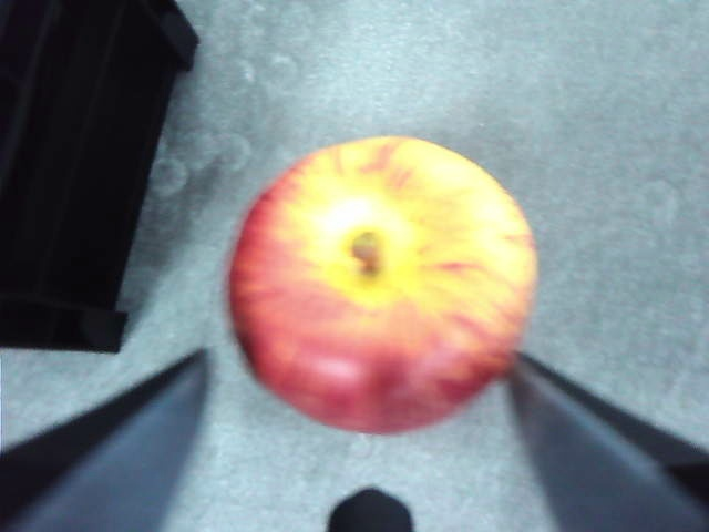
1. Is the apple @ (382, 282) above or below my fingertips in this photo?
above
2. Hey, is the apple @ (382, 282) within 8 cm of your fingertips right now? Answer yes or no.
yes
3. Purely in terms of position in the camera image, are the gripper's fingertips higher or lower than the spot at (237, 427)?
higher
